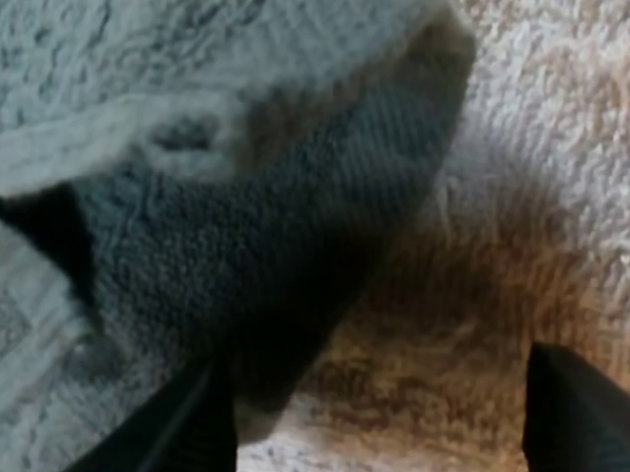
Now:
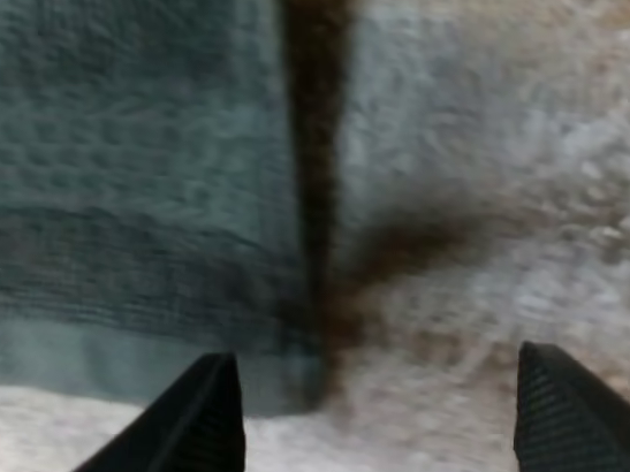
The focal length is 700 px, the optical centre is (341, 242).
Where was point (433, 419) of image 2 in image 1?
out of view
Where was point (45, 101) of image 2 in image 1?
out of view
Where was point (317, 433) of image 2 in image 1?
out of view
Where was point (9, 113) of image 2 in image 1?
out of view
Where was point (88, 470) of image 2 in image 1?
on the gripper
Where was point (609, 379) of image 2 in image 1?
out of view
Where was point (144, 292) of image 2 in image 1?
out of view
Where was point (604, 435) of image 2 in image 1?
on the gripper
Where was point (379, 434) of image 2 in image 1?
out of view
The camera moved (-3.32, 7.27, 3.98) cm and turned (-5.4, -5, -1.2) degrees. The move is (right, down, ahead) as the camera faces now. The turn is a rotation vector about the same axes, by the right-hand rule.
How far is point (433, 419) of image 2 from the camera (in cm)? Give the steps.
In image 1: out of view, so can't triangulate
Depth by eye ≈ 14.5 cm
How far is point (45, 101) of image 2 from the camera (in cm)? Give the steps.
In image 1: out of view, so can't triangulate
Depth by eye ≈ 13.4 cm
